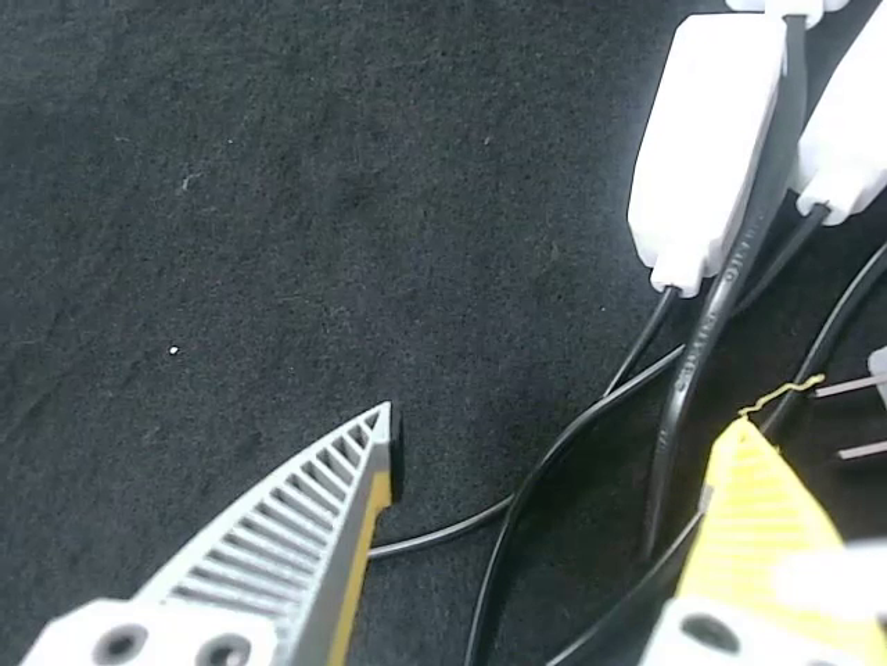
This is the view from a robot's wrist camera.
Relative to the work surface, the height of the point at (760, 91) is 0.027 m.
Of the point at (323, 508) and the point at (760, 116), the point at (760, 116) is lower.
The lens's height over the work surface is 0.152 m.
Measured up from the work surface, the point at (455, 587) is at 0.000 m.
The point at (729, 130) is 0.027 m above the work surface.
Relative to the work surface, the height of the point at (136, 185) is 0.000 m.
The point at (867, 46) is 0.023 m above the work surface.
